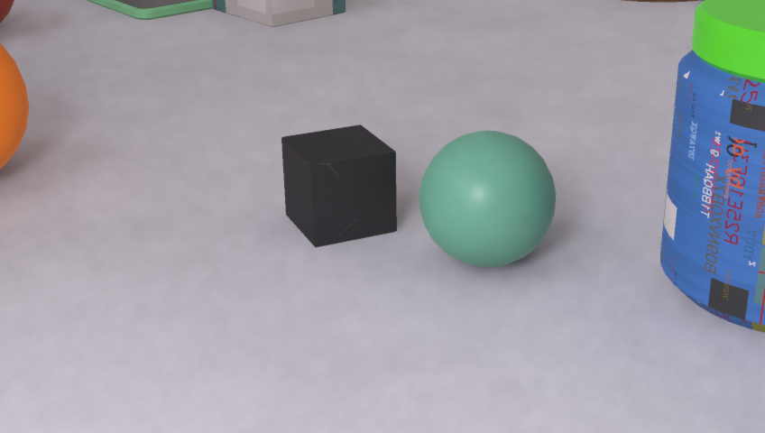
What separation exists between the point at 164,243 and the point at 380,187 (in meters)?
0.087

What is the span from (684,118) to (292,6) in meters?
0.439

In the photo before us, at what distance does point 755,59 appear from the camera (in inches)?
12.42

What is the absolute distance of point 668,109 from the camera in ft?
1.822

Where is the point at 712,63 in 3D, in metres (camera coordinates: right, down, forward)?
(0.102, -0.047, 0.331)

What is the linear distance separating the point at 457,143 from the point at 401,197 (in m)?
0.081

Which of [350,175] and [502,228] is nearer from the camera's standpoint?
[502,228]

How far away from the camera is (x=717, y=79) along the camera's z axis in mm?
329

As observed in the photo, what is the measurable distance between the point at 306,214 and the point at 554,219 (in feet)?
0.328

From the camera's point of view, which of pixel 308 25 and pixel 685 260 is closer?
pixel 685 260

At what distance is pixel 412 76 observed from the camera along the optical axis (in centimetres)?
62.0

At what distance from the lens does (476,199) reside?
36.4 centimetres

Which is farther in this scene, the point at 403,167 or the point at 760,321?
the point at 403,167

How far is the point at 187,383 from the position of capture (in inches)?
12.74

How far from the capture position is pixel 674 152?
1.171 feet

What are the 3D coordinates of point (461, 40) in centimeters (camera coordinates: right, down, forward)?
(5.1, -11.4, 69.3)

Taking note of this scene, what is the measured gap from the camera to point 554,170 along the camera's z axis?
48.0 centimetres

